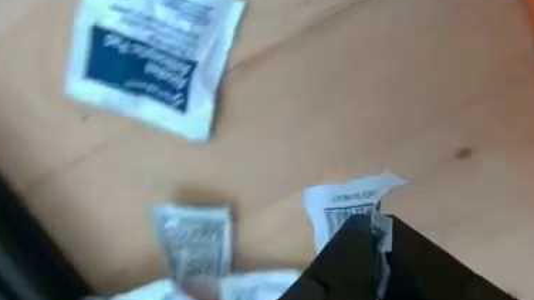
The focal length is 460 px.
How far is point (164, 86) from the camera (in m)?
0.145
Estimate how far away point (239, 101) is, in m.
0.146
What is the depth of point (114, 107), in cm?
14.9
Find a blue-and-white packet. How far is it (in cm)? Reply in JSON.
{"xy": [154, 46], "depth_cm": 14.1}
